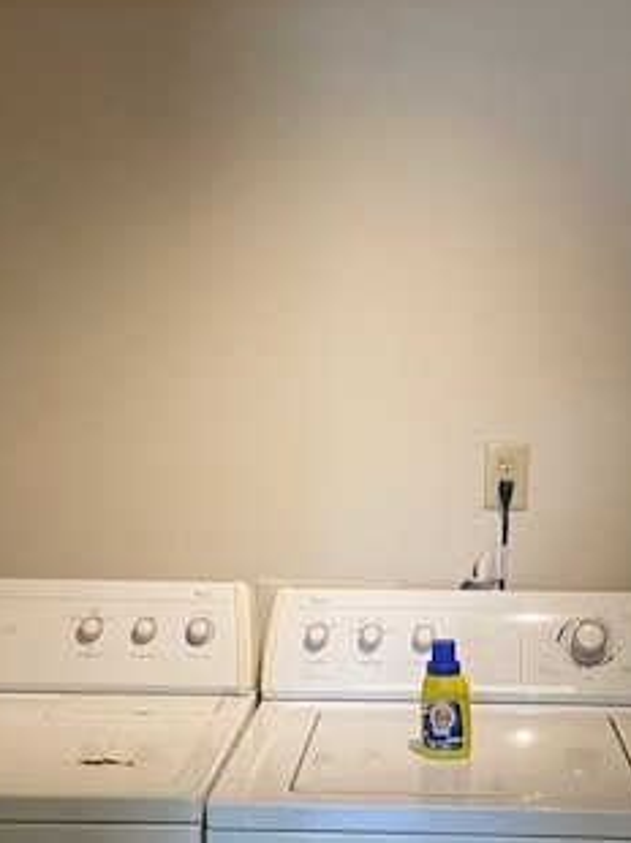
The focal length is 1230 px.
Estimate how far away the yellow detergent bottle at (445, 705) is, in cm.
162.6
